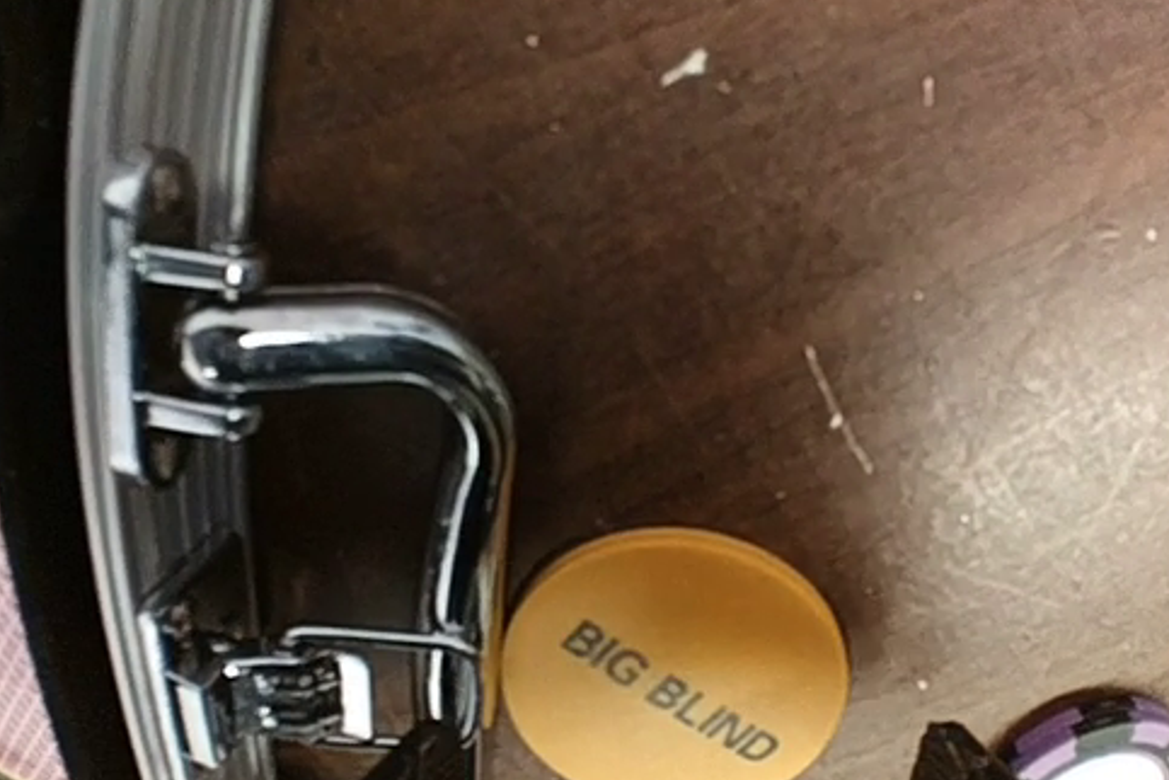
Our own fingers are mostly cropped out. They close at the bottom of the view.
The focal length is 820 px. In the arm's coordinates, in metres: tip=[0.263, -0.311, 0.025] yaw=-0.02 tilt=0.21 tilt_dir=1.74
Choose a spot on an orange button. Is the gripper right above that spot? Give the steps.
Orange button: pixel (678, 667)
Going straight down, the gripper lands at: (691, 708)
Gap right in the image ≈ -0.002 m
Gap up in the image ≈ 0.008 m
Image right, in the arm's axes = (cos(yaw), sin(yaw)) = (cos(-0.02), sin(-0.02)) = (1.000, -0.020)
Image up, in the arm's axes = (-sin(yaw), cos(yaw)) = (0.020, 1.000)
Move = gap right * image right + gap up * image up = -0.002 * (1.000, -0.020) + 0.008 * (0.020, 1.000) = (-0.002, 0.008) m
Goal = tip + move = (0.263, -0.311) + (-0.002, 0.008) = (0.261, -0.303) m
Length of the move = sqrt((-0.002)^2 + 0.008^2) = 0.008 m
Lined up (within 0.02 m)? 0.008 < 0.02, so yes
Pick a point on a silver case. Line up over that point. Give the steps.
Silver case: pixel (151, 32)
Going straight down, the gripper lands at: (691, 708)
Gap right in the image ≈ -0.051 m
Gap up in the image ≈ 0.087 m
Image right, in the arm's axes = (cos(yaw), sin(yaw)) = (cos(-0.02), sin(-0.02)) = (1.000, -0.020)
Image up, in the arm's axes = (-sin(yaw), cos(yaw)) = (0.020, 1.000)
Move = gap right * image right + gap up * image up = -0.051 * (1.000, -0.020) + 0.087 * (0.020, 1.000) = (-0.049, 0.088) m
Goal = tip + move = (0.263, -0.311) + (-0.049, 0.088) = (0.214, -0.223) m
Length of the move = sqrt((-0.049)^2 + 0.088^2) = 0.101 m
Already lined up (within 0.02 m)? 0.101 >= 0.02, so no
